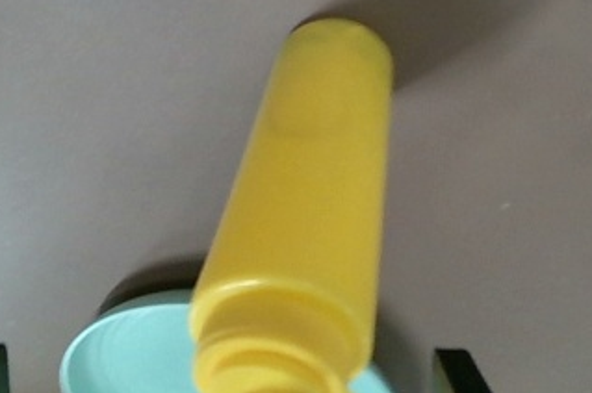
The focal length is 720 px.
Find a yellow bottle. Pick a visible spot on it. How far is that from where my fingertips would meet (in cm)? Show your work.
Where the fingertips would meet: pixel (228, 364), depth: about 16.4 cm
Yellow bottle: pixel (284, 299), depth: about 17.0 cm
Ahead = object depth - fingertip depth = 17.0 - 16.4 = 0.6 cm
Right of the fingertips: about 1.3 cm
Down from the fingertips: about -1.3 cm
Distance = sqrt(ahead^2 + right^2 + down^2) = sqrt(0.6^2 + 1.3^2 + (-1.3)^2) = 1.9 cm
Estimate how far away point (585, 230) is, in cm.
32.0
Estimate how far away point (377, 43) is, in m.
0.277
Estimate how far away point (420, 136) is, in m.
0.306
